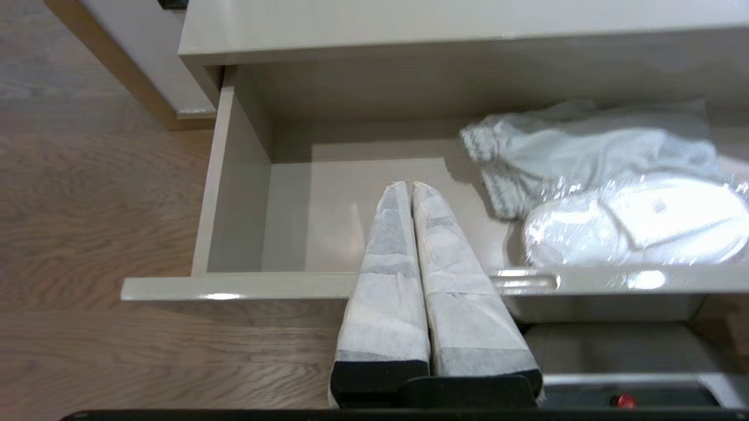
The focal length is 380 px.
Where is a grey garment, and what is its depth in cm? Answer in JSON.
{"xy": [570, 145], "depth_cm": 52.1}
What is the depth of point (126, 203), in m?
1.031
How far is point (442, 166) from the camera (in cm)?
56.9
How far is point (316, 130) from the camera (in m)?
0.598
